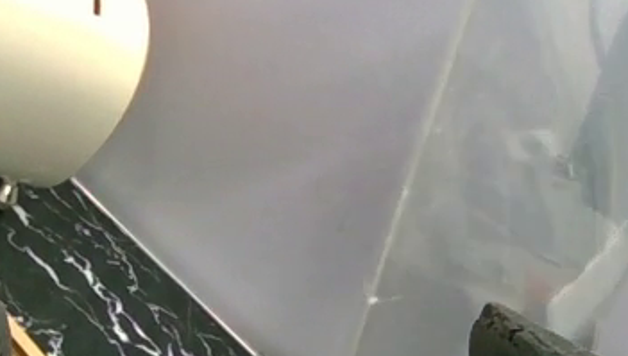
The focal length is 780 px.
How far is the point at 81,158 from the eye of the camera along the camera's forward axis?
70.2 centimetres

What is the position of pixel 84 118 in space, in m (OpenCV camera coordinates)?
(-0.202, -0.052, 0.670)

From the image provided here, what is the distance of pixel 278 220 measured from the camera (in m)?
0.932

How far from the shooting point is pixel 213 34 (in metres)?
0.867

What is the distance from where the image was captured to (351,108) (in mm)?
874

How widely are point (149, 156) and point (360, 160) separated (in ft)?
0.832

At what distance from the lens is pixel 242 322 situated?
37.80 inches

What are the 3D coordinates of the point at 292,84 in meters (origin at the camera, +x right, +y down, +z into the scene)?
(-0.026, -0.103, 0.874)

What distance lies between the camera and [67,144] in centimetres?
68.0

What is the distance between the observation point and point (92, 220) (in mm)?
863

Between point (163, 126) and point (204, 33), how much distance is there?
12.3 centimetres

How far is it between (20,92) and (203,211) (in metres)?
0.357

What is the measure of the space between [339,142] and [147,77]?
234 mm

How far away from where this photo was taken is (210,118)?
0.900 m

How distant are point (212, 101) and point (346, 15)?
0.595ft

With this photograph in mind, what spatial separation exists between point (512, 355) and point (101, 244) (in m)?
0.778

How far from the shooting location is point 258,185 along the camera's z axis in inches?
36.21

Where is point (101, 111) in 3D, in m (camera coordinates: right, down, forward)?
(-0.189, -0.058, 0.674)
